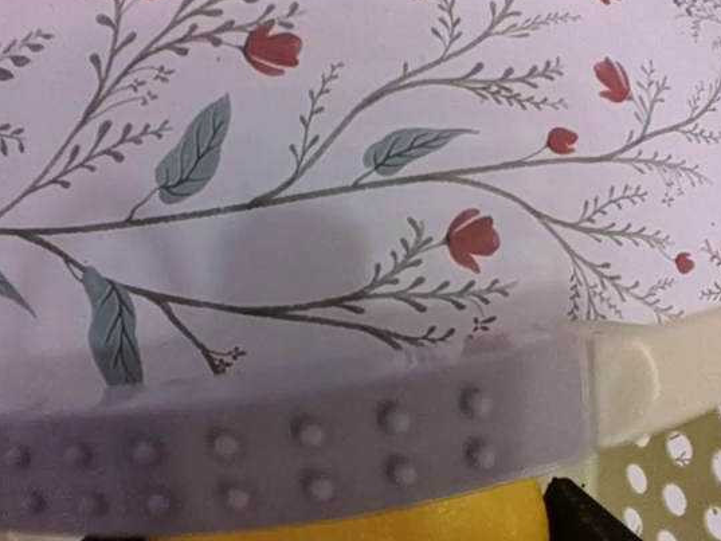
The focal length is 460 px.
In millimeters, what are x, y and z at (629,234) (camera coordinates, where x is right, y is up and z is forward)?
(83, 11, 125)

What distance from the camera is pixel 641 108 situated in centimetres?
12.5

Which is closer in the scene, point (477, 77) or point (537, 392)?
point (537, 392)

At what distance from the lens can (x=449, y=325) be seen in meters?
0.118

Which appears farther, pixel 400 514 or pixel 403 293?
pixel 403 293

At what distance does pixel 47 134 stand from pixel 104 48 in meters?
0.029

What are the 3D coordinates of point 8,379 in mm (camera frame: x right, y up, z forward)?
(-102, -31, 103)

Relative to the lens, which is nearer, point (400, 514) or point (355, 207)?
point (400, 514)

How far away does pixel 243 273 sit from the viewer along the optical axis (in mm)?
112

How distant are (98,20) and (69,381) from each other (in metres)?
0.104

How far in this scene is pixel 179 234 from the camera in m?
0.110

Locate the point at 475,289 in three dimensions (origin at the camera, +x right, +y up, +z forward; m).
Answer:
(0.031, -0.005, 0.119)

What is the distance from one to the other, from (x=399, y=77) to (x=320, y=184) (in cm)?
3.7

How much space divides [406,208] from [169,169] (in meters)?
0.062

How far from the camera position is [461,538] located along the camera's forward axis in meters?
0.066

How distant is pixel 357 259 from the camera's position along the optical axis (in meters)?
0.115

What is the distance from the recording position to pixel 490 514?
2.68 inches

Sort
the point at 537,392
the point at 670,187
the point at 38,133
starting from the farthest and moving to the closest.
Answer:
the point at 670,187 → the point at 38,133 → the point at 537,392

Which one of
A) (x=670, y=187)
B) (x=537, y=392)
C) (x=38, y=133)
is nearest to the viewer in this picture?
(x=537, y=392)

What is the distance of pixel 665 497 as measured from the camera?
0.288 ft

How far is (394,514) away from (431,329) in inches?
2.29

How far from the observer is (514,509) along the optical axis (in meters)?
0.070

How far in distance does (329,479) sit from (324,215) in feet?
0.238
